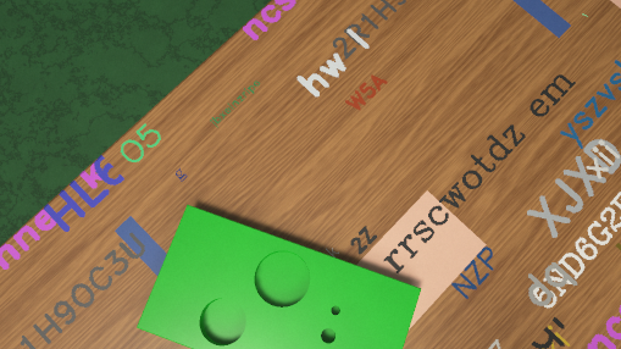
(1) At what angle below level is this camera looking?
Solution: 77 degrees
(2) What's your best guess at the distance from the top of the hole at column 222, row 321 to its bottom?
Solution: 1.0 centimetres
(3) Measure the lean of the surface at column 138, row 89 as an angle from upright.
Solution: 90 degrees
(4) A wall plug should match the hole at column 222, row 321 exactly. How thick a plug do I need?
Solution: 2.7 centimetres
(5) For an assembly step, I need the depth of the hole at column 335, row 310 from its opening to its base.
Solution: 0.8 centimetres
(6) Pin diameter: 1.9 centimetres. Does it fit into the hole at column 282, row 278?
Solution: yes
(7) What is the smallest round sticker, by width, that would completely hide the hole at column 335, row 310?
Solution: 0.5 centimetres
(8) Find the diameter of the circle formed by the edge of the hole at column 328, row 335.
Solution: 0.9 centimetres
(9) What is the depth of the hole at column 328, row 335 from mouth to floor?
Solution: 1.1 centimetres
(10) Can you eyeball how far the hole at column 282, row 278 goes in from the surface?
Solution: 0.8 centimetres
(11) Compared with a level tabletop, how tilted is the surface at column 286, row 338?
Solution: 0 degrees
